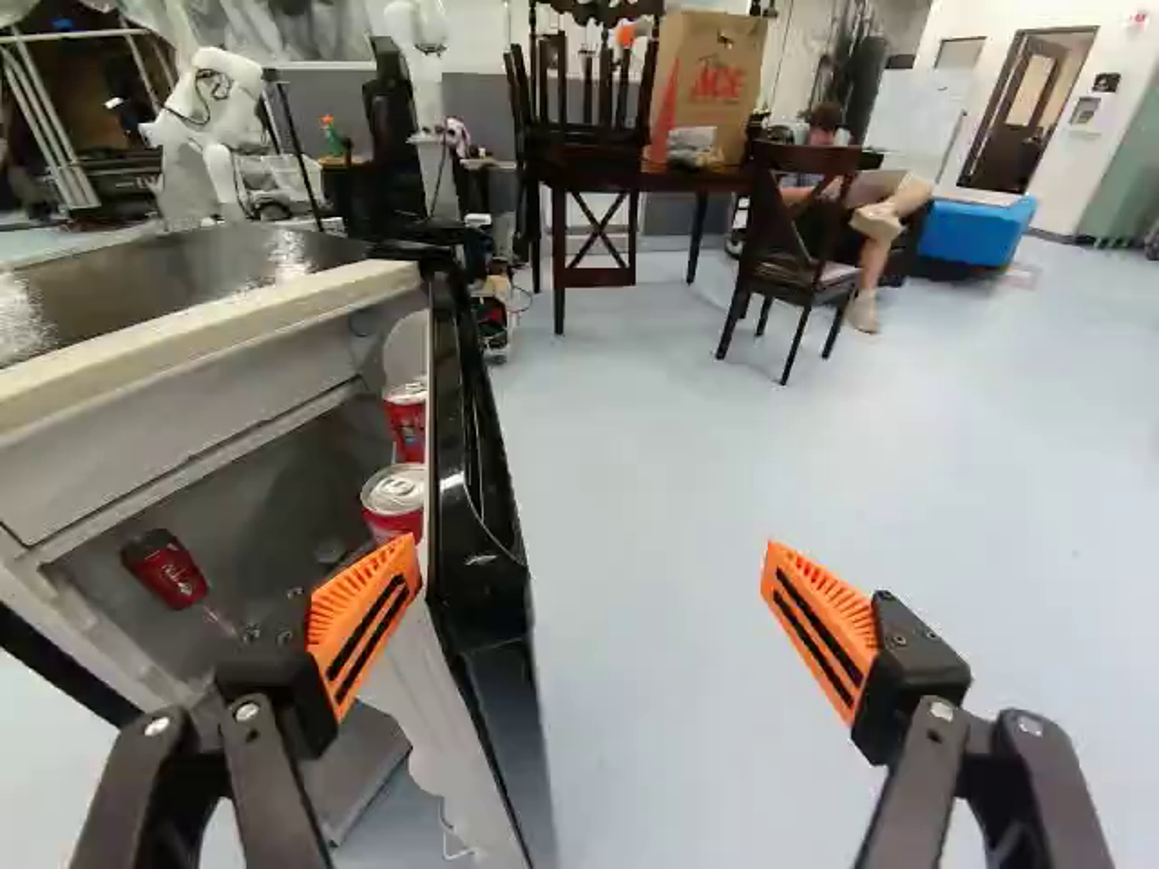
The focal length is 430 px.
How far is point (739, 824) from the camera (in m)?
0.714
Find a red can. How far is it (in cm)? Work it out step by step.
Pixel: (154, 556)
Endpoints: (136, 538), (198, 600)
Span in the image = √((198 - 136)² + (600 - 538)²) = 88 px
Real span ≈ 11.0 cm
Depth = focal length × real span / span in the image = 430 × 11.0 / 88 = 53.8 cm
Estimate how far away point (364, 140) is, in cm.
263.7
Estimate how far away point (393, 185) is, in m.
2.340
